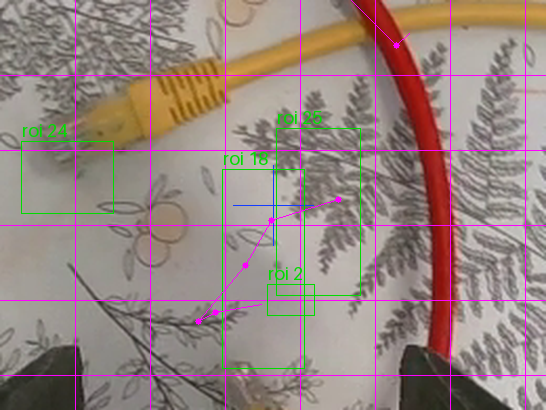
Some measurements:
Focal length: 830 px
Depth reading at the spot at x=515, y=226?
I'd estimate 8.3 in.
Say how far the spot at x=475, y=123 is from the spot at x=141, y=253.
Best guess: 3.5 in.
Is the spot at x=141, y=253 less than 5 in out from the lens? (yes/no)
No
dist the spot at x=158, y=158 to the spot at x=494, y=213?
Roughly 3.3 in in a straight line.
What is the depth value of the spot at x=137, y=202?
The camera is 7.7 in from the spot at x=137, y=202.
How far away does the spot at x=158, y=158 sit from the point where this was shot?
I'd say 7.7 in.
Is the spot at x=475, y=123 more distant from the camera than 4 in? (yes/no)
Yes
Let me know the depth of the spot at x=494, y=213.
Depth: 8.2 in.
